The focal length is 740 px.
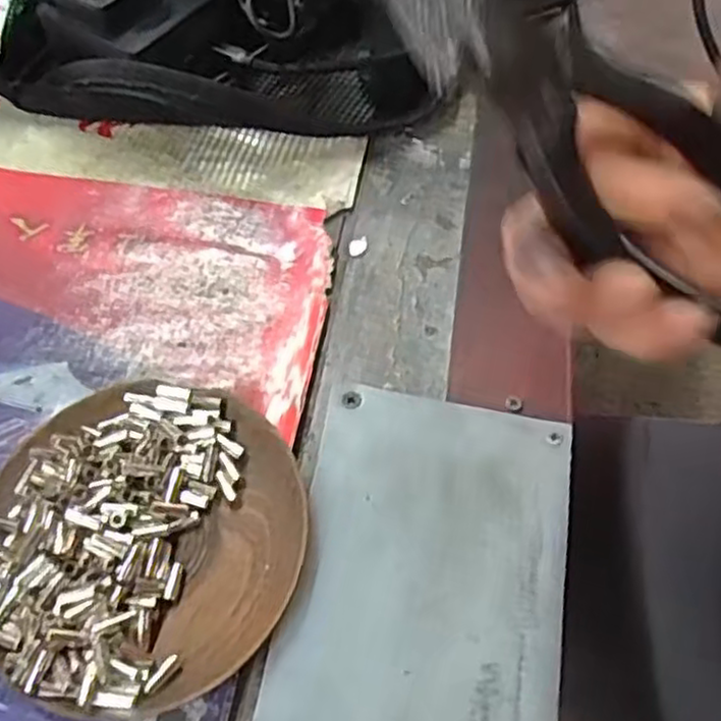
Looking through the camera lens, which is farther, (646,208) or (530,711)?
(530,711)

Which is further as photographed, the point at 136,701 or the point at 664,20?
the point at 664,20

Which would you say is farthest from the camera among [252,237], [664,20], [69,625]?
[664,20]

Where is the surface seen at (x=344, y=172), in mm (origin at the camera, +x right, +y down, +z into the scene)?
(-8, -95, 369)

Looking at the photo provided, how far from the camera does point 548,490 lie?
283mm

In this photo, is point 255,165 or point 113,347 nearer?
point 113,347

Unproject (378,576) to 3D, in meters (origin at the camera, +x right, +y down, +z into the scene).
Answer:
(0.006, 0.075, 0.262)

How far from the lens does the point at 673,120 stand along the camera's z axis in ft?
0.727

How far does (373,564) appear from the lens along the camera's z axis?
0.866 ft

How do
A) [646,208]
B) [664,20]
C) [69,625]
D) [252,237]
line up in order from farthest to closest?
1. [664,20]
2. [252,237]
3. [69,625]
4. [646,208]

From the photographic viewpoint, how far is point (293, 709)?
242 mm

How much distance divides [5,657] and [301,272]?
191mm

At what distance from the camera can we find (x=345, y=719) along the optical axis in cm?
24.2

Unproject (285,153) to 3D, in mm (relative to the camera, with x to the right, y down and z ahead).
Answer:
(-39, -108, 379)

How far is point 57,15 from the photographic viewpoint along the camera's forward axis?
1.197 ft

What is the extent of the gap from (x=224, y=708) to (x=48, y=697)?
0.055 m

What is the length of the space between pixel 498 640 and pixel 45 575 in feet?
0.505

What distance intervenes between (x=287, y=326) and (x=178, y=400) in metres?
0.062

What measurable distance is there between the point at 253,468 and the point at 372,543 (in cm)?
5.2

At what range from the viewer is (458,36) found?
0.635 feet

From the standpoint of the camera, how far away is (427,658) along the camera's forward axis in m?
0.251

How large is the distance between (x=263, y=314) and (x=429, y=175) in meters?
0.116

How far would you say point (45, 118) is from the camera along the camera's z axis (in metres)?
0.389
